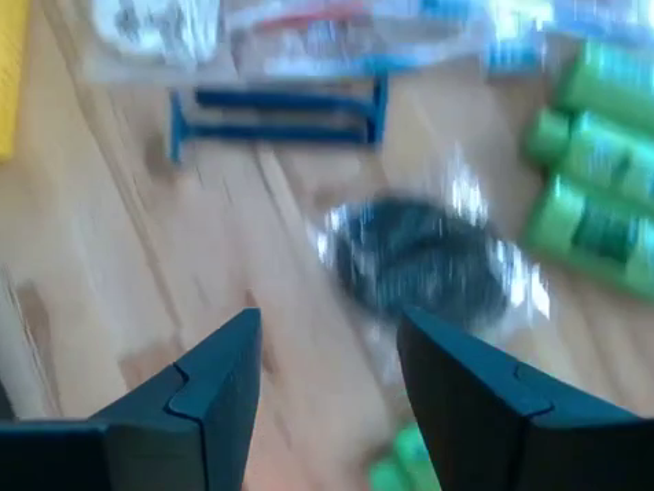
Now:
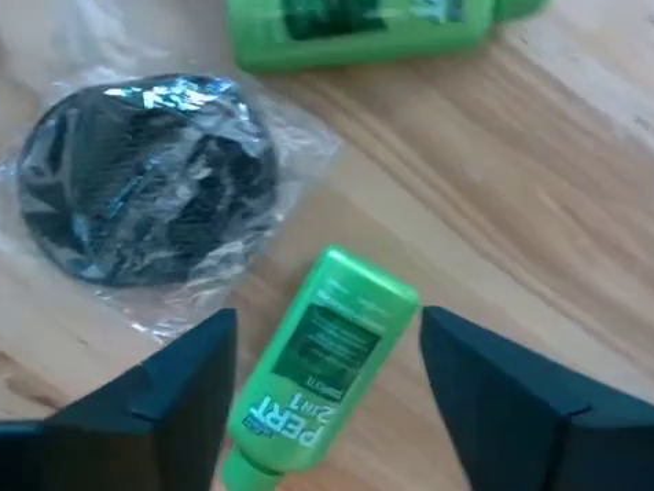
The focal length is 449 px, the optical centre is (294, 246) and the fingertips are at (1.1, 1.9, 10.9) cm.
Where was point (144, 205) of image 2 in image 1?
[416, 278]
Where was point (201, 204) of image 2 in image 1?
[444, 293]
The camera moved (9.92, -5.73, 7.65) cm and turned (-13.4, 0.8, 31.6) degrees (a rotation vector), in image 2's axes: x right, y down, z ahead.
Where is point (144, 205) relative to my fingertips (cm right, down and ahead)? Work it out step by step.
Same point in image 1: (416, 278)
Lens distortion: small
Corrected for the turn = (416, 278) rotated by (13.4, -0.8, -31.6) degrees = (383, 108)
Shift in x = 383 - 144 = 239 px
Pixels from centre = 383 - 294 = 89 px
Depth = (focal length × move right - pixels from centre × move ahead) / shift = (449 × 9.92 - 89 × 7.65) / 239 = (4454.08 - 680.85) / 239 = 3773.23 / 239 = 15.8 cm
Right of the camera = (x - centre x) × depth / focal length = (144 - 294) × 15.8 / 449 = -5.3 cm
Down from the camera = (y - centre y) × depth / focal length = (205 - 246) × 15.8 / 449 = -1.4 cm
From the fingertips = (right, down, depth) - fingertips = (-5.3, -1.4, 15.8) - (1.1, 1.9, 10.9) = (-6.4, -3.3, 4.9) cm
Between the fingers? no
